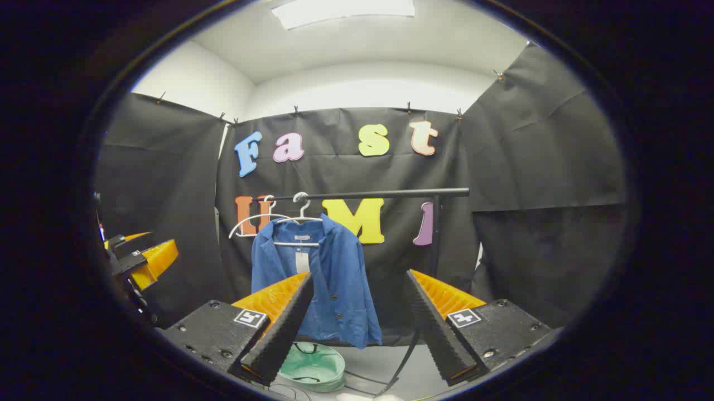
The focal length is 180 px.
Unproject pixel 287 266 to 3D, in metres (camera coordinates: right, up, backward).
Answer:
(-0.257, -0.252, -0.569)

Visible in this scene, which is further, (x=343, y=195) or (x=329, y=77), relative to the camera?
(x=329, y=77)

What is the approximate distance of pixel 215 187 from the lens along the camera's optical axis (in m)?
0.983

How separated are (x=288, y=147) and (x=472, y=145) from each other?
1.183 meters

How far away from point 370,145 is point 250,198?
86.8 cm

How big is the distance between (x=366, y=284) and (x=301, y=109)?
137.0 centimetres

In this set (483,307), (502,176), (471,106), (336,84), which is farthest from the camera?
(336,84)

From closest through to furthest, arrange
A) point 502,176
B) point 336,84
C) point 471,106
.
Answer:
point 502,176
point 471,106
point 336,84

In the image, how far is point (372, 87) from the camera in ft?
4.133

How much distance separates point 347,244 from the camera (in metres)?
0.547

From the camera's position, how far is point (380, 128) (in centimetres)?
104.5

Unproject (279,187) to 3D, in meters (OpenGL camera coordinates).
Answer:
(-0.495, 0.119, -1.022)

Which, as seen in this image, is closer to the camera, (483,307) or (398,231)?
(483,307)

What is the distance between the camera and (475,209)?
88.2cm

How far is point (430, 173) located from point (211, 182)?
1.461 m

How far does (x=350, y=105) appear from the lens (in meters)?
1.213

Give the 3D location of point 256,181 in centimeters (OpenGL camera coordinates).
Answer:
(-67.1, 17.2, -102.4)

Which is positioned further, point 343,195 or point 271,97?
point 271,97

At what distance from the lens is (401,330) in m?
0.934

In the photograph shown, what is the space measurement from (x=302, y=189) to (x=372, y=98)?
993 mm

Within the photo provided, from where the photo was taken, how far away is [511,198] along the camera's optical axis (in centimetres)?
60.9

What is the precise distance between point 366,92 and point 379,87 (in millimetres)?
134

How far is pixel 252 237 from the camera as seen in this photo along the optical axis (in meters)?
0.956
